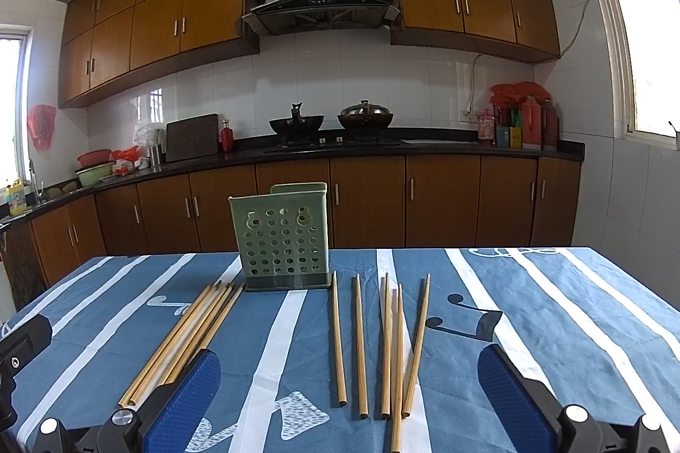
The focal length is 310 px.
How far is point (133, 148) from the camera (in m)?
1.759
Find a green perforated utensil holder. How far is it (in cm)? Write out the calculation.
Location: (281, 228)
Opposite edges: (236, 239), (327, 234)
Size in the image = √((327 − 236)² + (239 − 234)²) = 91 px
True size ≈ 12.4 cm
Depth = focal length × true size ÷ size in the image = 310 × 12.4 ÷ 91 = 42.2 cm
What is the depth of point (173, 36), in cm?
125.1
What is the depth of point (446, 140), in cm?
191.1
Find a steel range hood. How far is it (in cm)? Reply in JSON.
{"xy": [321, 3], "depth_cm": 120.1}
